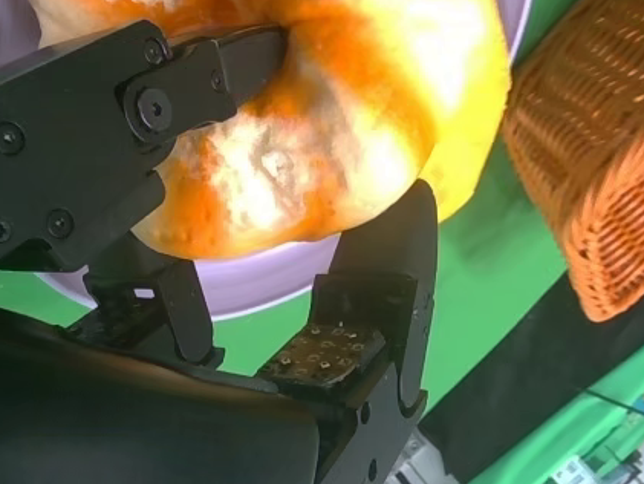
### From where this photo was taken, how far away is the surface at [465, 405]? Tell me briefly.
Estimated at 31.5 in.

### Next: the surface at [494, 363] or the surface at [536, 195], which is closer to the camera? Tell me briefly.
It's the surface at [536, 195].

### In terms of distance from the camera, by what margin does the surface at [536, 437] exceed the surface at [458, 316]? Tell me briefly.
That's about 11.8 in.

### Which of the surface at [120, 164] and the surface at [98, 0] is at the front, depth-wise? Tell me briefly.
Closer: the surface at [120, 164]

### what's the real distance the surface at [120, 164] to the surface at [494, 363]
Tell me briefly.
Around 30.8 in, point to point.

